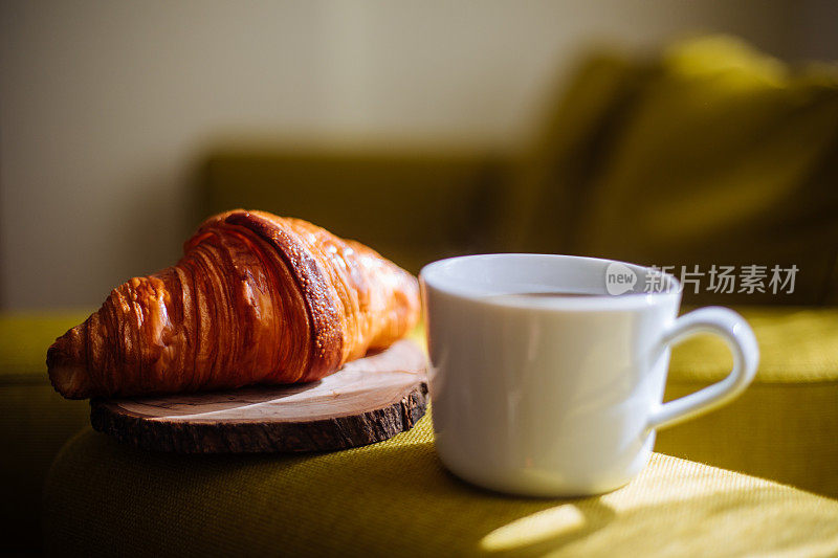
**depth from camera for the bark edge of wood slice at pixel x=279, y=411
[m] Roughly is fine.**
Somewhere near 0.40 metres.

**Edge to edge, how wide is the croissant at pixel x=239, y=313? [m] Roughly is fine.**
0.07 metres

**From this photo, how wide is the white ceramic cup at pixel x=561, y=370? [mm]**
The white ceramic cup at pixel x=561, y=370: about 78 millimetres.

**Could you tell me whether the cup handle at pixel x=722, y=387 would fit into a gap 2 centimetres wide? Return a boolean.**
False

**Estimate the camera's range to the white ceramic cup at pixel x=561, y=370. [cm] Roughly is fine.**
It's 34 centimetres away.

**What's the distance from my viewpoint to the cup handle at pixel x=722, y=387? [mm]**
Close to 341 millimetres.

